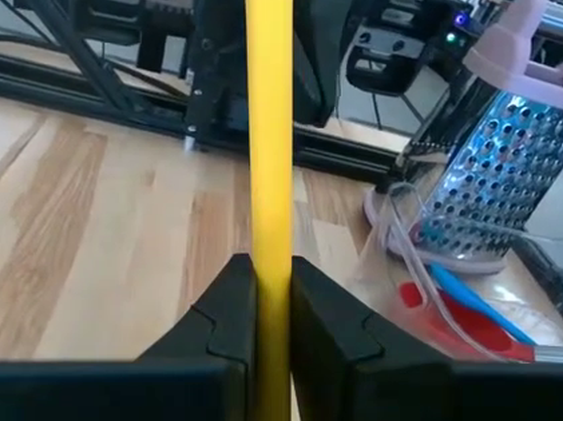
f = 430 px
Question: Reading the scene right to left like a line of text, which comes first, the metal grater at (502, 177) or the yellow spoon at (266, 116)?
Answer: the metal grater

Question: Sweeping the gripper from the image's right edge toward its left edge, which object does it meet first, the metal grater at (502, 177) or the yellow spoon at (266, 116)?
Answer: the metal grater

Question: To stretch a string straight from the camera to one object, which needs the longer string, the metal grater at (502, 177) or the yellow spoon at (266, 116)?
Answer: the metal grater

